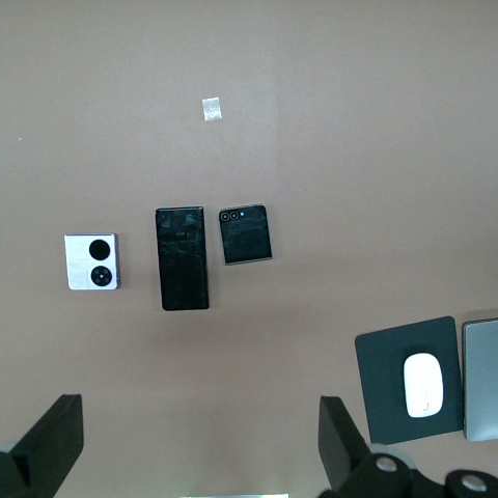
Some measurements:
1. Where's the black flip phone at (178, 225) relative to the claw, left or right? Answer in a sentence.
With the gripper as reference, the black flip phone at (178, 225) sits to the left.
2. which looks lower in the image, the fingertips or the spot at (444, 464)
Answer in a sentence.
The spot at (444, 464) is lower in the image.
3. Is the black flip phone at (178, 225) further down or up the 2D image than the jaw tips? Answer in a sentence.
In the 2D image, the black flip phone at (178, 225) appears further up.
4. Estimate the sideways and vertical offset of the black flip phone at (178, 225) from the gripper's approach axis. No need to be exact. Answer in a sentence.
The alignment correction needed for the black flip phone at (178, 225) in gripper coordinates is 0.06 m left and 0.07 m up.
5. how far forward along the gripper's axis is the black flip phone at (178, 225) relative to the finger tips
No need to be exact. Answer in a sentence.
The approach-axis offset between the TCP and the black flip phone at (178, 225) is 0.44 m.
